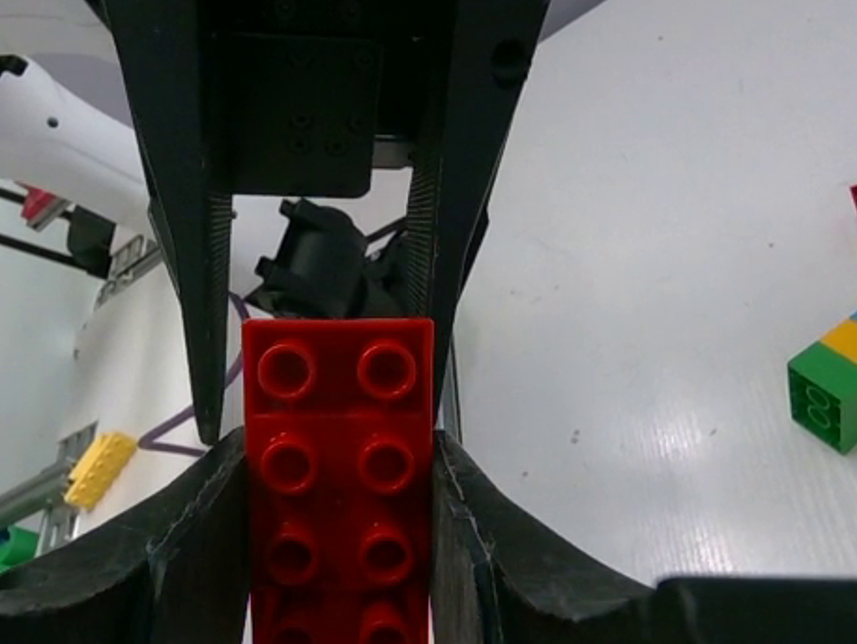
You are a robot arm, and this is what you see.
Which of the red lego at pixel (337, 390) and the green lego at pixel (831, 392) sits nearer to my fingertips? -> The red lego
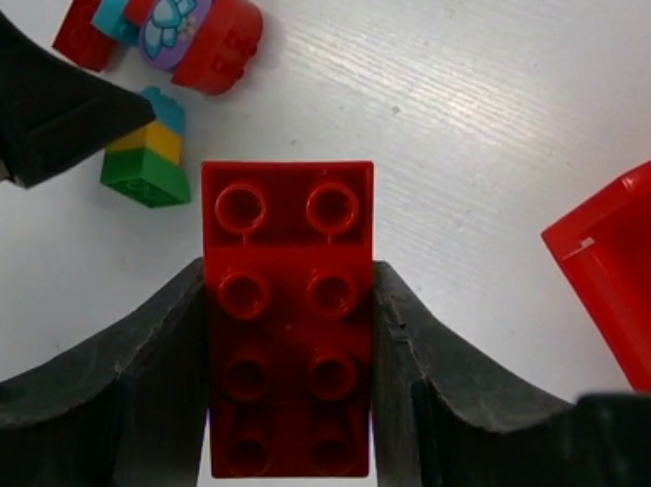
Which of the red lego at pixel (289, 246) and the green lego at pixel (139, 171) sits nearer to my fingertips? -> The red lego
